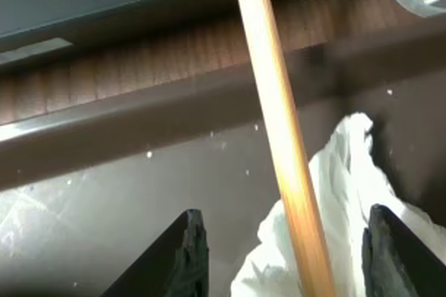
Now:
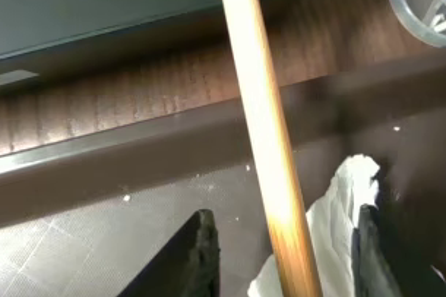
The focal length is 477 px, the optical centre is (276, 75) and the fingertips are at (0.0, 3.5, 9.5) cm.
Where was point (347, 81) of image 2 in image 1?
[345, 47]
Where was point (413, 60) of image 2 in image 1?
[404, 29]
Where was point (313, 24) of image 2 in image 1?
out of view
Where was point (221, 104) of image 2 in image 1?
[231, 71]
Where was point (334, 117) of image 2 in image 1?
[333, 81]
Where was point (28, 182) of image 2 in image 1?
[62, 138]
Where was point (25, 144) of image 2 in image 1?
[58, 106]
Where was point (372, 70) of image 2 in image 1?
[367, 38]
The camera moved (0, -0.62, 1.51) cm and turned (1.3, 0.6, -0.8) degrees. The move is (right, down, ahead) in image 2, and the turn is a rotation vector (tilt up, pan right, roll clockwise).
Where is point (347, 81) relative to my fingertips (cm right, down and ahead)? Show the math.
Match in image 1: (345, 47)
Lens distortion: small
Without the rotation = (345, 47) rotated by (-1.3, -0.6, 0.8) degrees = (340, 59)
Shift in y = 59 - 81 = -22 px
Pixels from centre = 59 - 75 = -16 px
Depth = (focal length * move down - pixels from centre * move ahead) / shift = (477 * (-0.62) - (-16) * 1.51) / (-22) = (-295.74 - (-24.16)) / (-22) = -271.58 / (-22) = 12.3 cm
Right of the camera = (x - centre x) * depth / focal length = (347 - 276) * 12.3 / 477 = 1.8 cm
Down from the camera = (y - centre y) * depth / focal length = (81 - 75) * 12.3 / 477 = 0.2 cm
From the fingertips = (right, down, depth) - fingertips = (1.8, 0.2, 12.3) - (0.0, 3.5, 9.5) = (1.8, -3.3, 2.8) cm
Between the fingers? no
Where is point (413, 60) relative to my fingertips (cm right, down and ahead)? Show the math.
Match in image 1: (404, 29)
Lens distortion: small, but there's too little parallax to triangulate reliably
Depth ~ 12.6 cm
Right of the camera = (x - centre x) * depth / focal length = (413 - 276) * 12.6 / 477 = 3.6 cm
Down from the camera = (y - centre y) * depth / focal length = (60 - 75) * 12.6 / 477 = -0.4 cm
From the fingertips = (right, down, depth) - fingertips = (3.6, -0.4, 12.6) - (0.0, 3.5, 9.5) = (3.6, -3.9, 3.1) cm
Between the fingers? no
